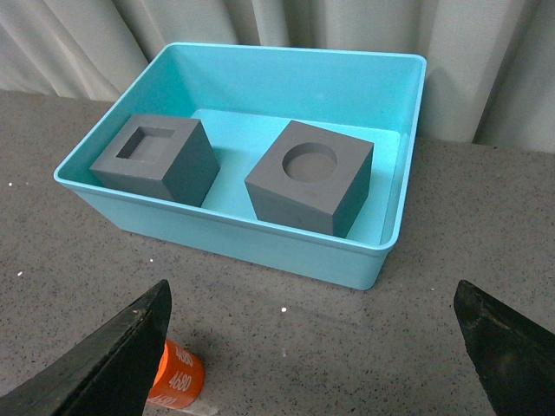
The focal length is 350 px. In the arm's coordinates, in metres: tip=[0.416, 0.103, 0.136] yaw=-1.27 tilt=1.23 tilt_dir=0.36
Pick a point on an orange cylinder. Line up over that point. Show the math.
Orange cylinder: pixel (179, 376)
Spot straight below the gripper: below the picture
Error right in the picture ≈ -0.109 m
Error up in the picture ≈ 0.023 m
Picture right, in the arm's axes = (cos(yaw), sin(yaw)) = (cos(-1.27), sin(-1.27)) = (0.296, -0.955)
Picture up, in the arm's axes = (-sin(yaw), cos(yaw)) = (0.955, 0.296)
Move = error right * picture right + error up * picture up = -0.109 * (0.296, -0.955) + 0.023 * (0.955, 0.296) = (-0.010, 0.111) m
Target = tip + move = (0.416, 0.103) + (-0.010, 0.111) = (0.406, 0.214) m
Distance to move = sqrt((-0.010)^2 + 0.111^2) = 0.111 m
Lined up before moving (within 0.02 m)? 0.111 >= 0.02, so no
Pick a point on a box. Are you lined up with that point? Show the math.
Box: pixel (245, 91)
Spot straight below the gripper: below the picture
Error right in the picture ≈ -0.081 m
Error up in the picture ≈ 0.380 m
Picture right, in the arm's axes = (cos(yaw), sin(yaw)) = (cos(-1.27), sin(-1.27)) = (0.296, -0.955)
Picture up, in the arm's axes = (-sin(yaw), cos(yaw)) = (0.955, 0.296)
Move = error right * picture right + error up * picture up = -0.081 * (0.296, -0.955) + 0.380 * (0.955, 0.296) = (0.339, 0.190) m
Target = tip + move = (0.416, 0.103) + (0.339, 0.190) = (0.755, 0.293) m
Distance to move = sqrt(0.339^2 + 0.190^2) = 0.389 m
Lined up (within 0.02 m)? 0.389 >= 0.02, so no
